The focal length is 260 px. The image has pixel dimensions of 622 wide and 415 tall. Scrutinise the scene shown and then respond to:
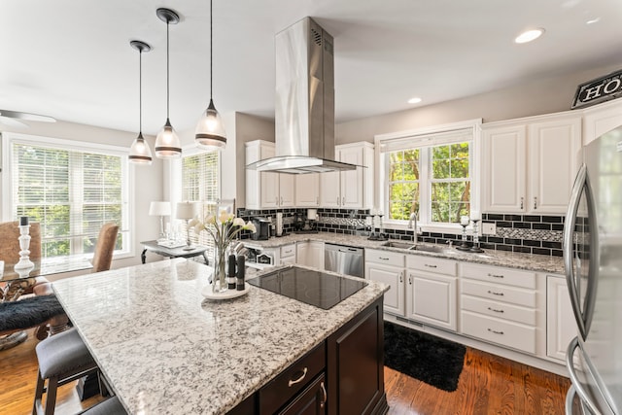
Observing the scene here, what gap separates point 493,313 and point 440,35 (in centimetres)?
246

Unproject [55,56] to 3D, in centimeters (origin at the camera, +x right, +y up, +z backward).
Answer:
(-222, 131, -226)

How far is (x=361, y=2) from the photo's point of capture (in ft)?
5.38

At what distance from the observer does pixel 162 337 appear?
1100mm

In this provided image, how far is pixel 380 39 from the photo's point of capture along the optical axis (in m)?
2.02

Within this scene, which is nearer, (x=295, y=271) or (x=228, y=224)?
(x=228, y=224)

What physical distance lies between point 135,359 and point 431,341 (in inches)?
107

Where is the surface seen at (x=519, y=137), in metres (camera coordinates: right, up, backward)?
(2.04, 0.69, -2.55)

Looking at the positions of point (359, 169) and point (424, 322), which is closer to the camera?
point (424, 322)

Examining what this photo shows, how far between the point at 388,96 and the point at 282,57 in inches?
66.0

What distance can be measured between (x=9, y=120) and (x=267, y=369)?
10.9 feet

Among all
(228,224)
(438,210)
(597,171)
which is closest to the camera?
(597,171)

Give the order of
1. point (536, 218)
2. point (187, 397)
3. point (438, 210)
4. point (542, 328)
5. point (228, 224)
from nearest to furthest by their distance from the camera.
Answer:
point (187, 397) < point (228, 224) < point (542, 328) < point (536, 218) < point (438, 210)

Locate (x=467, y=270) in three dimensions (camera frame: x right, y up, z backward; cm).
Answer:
(155, -62, -256)

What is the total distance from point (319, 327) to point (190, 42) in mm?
2267

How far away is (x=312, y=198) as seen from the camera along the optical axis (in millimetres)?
4211

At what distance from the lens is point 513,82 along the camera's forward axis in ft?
8.95

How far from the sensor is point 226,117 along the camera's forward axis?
3.85m

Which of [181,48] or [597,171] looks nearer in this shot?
[597,171]

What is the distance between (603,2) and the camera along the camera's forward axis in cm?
162

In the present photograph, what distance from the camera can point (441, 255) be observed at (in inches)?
106

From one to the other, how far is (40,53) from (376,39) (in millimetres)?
2816

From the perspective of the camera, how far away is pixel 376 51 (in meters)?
2.19
